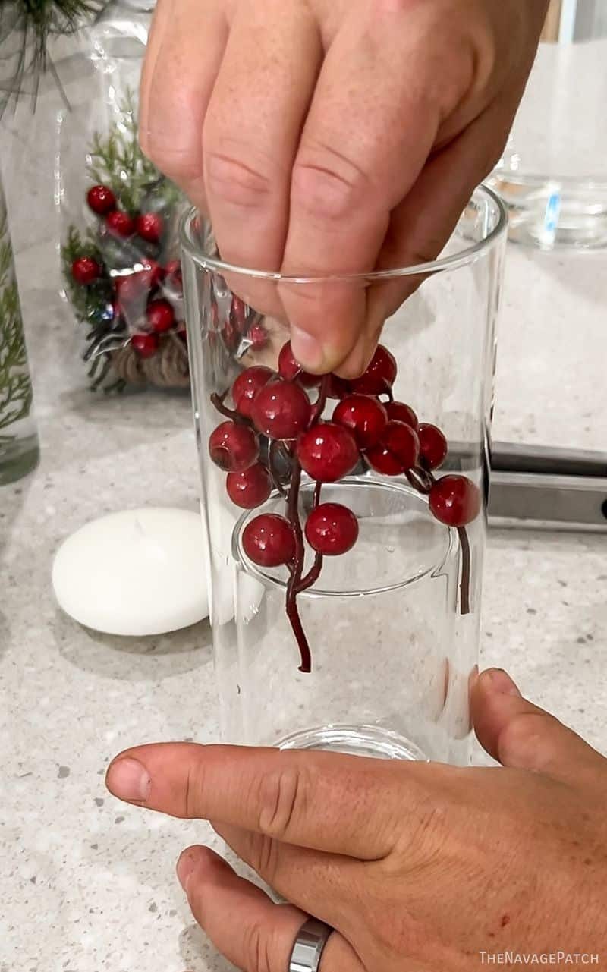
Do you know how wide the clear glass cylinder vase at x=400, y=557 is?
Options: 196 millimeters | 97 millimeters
97 millimeters
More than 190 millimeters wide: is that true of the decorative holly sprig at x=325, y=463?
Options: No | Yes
No
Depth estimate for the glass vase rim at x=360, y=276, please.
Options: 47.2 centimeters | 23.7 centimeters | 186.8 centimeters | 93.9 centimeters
47.2 centimeters
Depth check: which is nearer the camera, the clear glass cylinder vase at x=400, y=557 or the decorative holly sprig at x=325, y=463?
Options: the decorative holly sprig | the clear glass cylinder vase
the decorative holly sprig
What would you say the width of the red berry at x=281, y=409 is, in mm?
19 millimeters.
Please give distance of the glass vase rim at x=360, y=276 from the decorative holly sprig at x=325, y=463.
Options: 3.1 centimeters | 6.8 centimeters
6.8 centimeters
